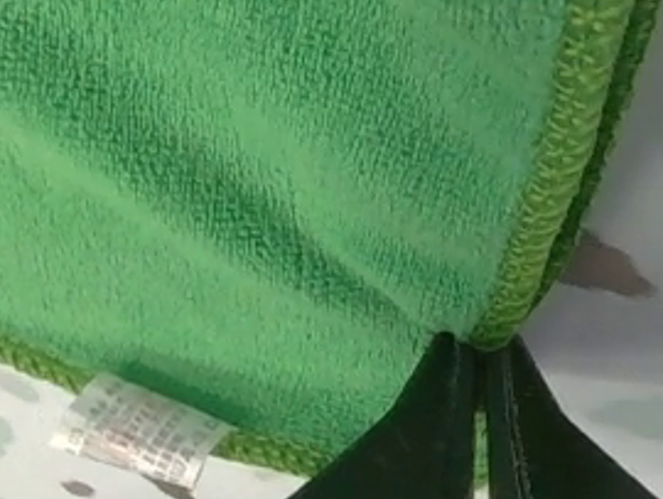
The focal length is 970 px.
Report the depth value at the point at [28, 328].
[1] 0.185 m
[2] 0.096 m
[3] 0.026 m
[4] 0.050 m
1
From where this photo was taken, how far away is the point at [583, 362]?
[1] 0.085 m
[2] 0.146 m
2
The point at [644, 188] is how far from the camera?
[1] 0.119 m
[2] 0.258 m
1
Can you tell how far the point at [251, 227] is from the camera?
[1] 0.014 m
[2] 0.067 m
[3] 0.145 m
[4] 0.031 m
3
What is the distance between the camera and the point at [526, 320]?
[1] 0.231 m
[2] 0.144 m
2
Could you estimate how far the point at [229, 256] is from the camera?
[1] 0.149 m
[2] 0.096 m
1
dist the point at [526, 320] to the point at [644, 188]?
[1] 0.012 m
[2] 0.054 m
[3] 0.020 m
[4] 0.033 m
4
